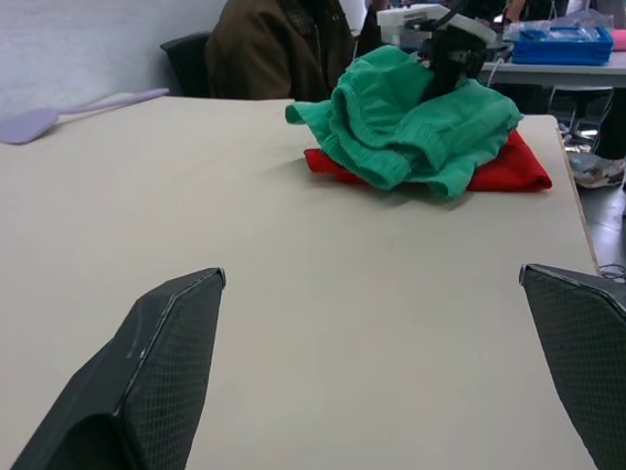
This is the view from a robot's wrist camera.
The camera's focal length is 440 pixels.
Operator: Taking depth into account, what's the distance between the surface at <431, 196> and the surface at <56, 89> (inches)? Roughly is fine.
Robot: My estimate is 25 inches.
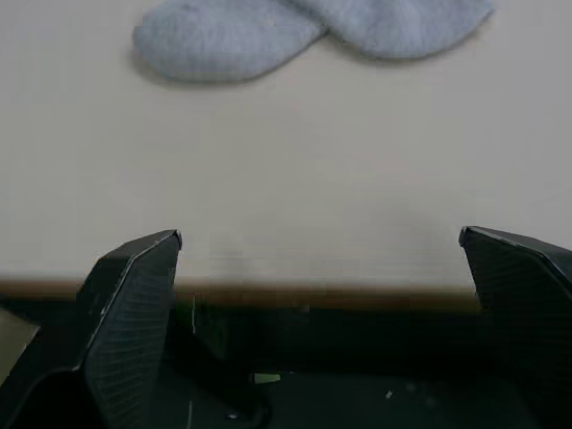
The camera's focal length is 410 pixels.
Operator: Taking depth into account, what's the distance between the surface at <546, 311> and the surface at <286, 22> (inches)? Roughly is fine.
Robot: My estimate is 7 inches.
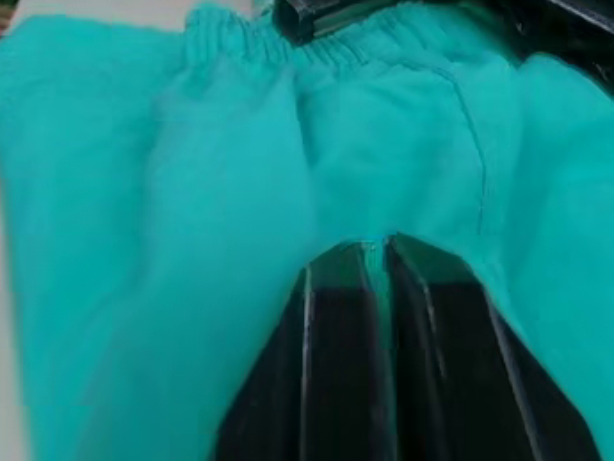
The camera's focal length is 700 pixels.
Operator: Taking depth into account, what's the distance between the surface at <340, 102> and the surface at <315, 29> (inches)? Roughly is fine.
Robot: My estimate is 1 inch.
